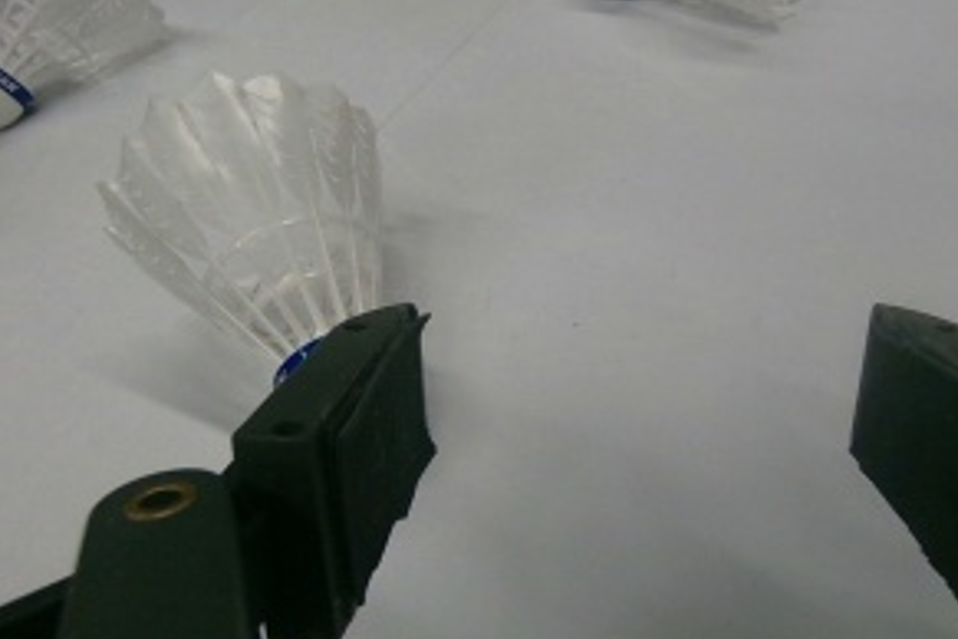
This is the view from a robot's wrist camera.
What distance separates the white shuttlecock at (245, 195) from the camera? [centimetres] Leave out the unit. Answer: 14.3
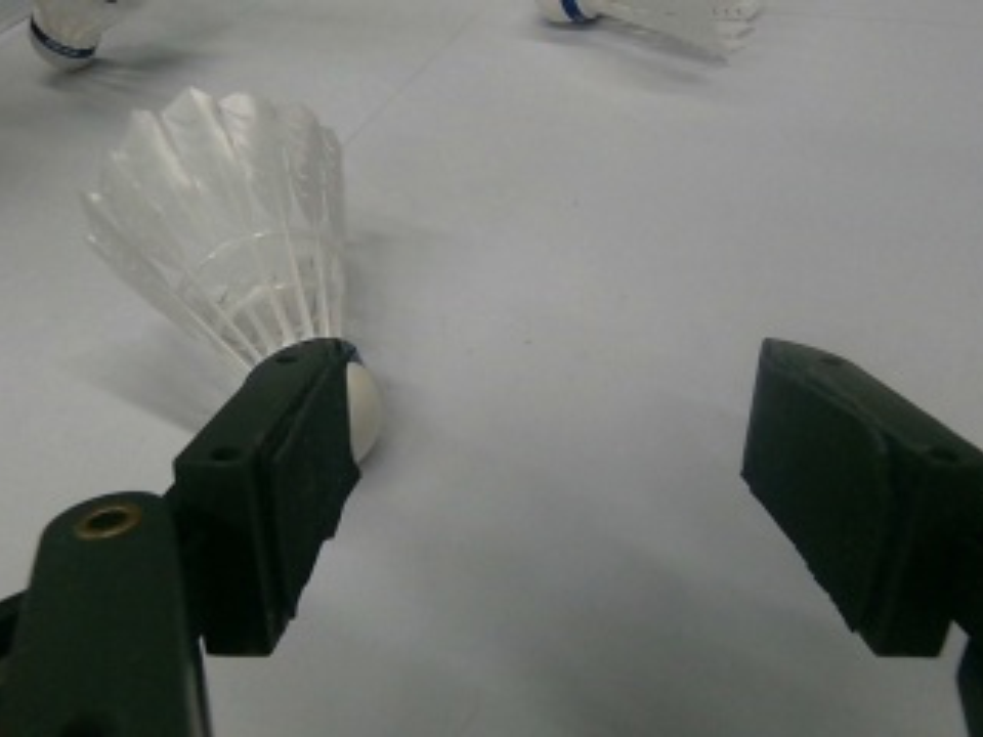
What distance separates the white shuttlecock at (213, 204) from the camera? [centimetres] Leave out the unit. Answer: 13.9
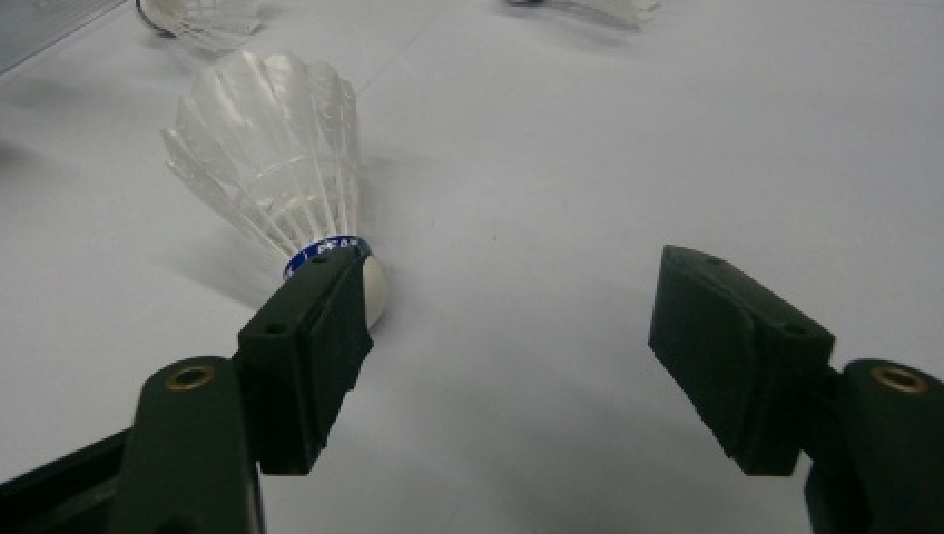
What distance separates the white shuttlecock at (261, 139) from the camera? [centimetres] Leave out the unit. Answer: 13.6
